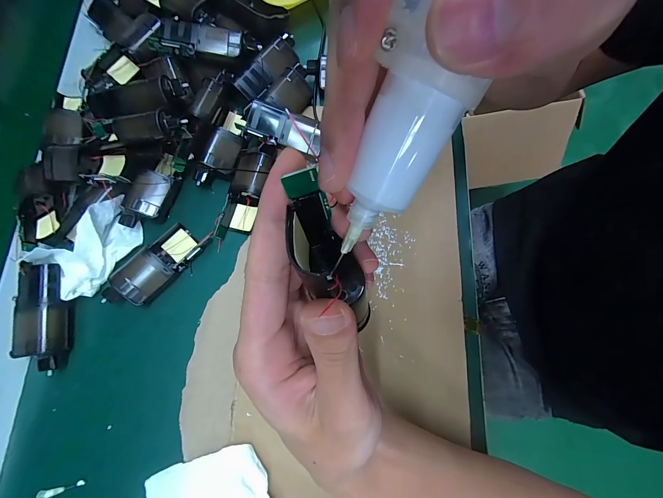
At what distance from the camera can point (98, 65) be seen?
29.8cm

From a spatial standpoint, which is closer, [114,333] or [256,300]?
[256,300]

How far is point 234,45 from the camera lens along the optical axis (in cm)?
30.0

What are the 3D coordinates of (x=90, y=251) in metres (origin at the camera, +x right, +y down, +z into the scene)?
(-0.215, 0.002, 0.265)

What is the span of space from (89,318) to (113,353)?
3.8 centimetres

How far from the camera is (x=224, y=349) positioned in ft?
0.86

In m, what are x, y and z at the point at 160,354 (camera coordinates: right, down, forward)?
(-0.157, 0.096, 0.271)

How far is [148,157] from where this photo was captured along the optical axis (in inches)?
11.04

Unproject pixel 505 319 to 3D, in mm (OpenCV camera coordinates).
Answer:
(201, 82, 342)

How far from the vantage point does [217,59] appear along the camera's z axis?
29.6 centimetres

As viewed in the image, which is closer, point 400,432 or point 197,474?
point 400,432

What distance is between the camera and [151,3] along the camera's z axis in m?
0.32

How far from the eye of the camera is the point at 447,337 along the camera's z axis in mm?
263

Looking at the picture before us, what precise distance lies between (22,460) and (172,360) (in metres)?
0.14

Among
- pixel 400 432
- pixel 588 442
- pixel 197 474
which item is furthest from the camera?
pixel 588 442

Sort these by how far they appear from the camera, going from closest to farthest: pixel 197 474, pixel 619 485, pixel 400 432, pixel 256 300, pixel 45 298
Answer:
pixel 256 300 < pixel 400 432 < pixel 197 474 < pixel 45 298 < pixel 619 485

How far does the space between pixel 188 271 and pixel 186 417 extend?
0.12m

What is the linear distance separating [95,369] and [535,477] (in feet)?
1.24

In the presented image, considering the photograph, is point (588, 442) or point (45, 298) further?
point (588, 442)

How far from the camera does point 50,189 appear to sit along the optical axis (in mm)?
274

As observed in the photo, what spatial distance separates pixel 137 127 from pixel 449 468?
1.140 ft

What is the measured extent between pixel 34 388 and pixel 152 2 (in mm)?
398

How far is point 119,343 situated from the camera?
0.27m
